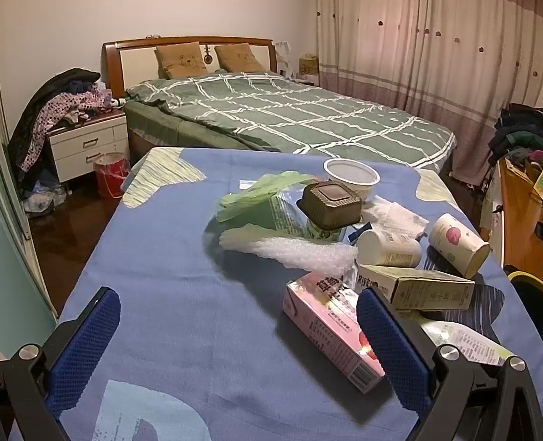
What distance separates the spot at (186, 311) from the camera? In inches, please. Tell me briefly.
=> The estimated depth of the spot at (186, 311) from the camera is 11 inches.
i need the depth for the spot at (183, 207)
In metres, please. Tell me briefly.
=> The distance between the lens and the spot at (183, 207) is 0.42 metres.
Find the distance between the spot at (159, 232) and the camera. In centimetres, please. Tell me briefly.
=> The spot at (159, 232) is at a depth of 36 centimetres.
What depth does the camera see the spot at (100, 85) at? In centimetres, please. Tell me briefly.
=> In this image, the depth of the spot at (100, 85) is roughly 169 centimetres.
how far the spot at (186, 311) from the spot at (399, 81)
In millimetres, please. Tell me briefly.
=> The straight-line distance between the spot at (186, 311) and the spot at (399, 81) is 3317 millimetres.
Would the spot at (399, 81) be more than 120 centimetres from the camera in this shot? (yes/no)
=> Yes.
